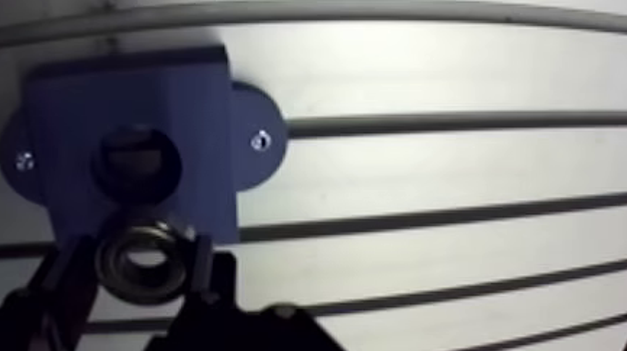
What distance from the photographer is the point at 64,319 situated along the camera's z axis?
133mm

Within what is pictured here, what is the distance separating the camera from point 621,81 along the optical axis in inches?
9.97

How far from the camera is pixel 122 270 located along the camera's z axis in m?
0.169

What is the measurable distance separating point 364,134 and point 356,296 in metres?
0.088

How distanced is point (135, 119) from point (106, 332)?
0.429 feet

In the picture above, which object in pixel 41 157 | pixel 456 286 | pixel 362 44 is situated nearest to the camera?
pixel 41 157

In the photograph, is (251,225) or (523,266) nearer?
(251,225)

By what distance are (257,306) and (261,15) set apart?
141mm

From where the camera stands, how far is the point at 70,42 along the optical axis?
194mm

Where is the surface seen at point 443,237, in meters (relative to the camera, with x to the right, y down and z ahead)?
(0.066, 0.030, 0.274)

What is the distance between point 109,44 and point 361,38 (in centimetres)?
9.9

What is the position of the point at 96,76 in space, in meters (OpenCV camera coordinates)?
(-0.074, -0.035, 0.180)

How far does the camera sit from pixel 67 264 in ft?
0.469

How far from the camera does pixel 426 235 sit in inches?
10.67

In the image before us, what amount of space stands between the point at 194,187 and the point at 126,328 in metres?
0.107

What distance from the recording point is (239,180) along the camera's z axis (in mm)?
223

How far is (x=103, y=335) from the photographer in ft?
0.856

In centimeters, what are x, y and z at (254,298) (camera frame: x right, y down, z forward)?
(-2.9, 6.0, 26.7)

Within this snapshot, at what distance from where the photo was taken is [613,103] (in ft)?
0.846

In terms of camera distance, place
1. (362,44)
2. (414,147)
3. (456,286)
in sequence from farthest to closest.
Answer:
1. (456,286)
2. (414,147)
3. (362,44)

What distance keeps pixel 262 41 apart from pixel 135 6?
0.167 ft

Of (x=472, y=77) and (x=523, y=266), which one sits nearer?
(x=472, y=77)

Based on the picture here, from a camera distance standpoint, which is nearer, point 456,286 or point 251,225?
point 251,225
